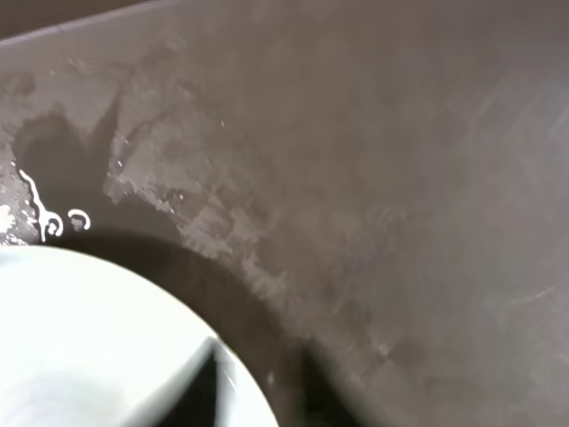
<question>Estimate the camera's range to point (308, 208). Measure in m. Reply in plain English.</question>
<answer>Point (308, 208) is at a depth of 0.143 m.</answer>
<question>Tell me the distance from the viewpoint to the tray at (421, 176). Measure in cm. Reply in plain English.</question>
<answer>The tray at (421, 176) is at a depth of 14.1 cm.</answer>
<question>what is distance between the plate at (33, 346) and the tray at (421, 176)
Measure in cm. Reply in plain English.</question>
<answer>The plate at (33, 346) and the tray at (421, 176) are 15.4 cm apart.</answer>
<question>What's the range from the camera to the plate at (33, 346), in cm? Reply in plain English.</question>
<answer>Along the camera's viewing axis, the plate at (33, 346) is 13.9 cm out.</answer>
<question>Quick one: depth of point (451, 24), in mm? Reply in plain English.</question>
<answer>Point (451, 24) is at a depth of 138 mm.</answer>
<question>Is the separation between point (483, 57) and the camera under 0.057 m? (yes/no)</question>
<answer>no</answer>
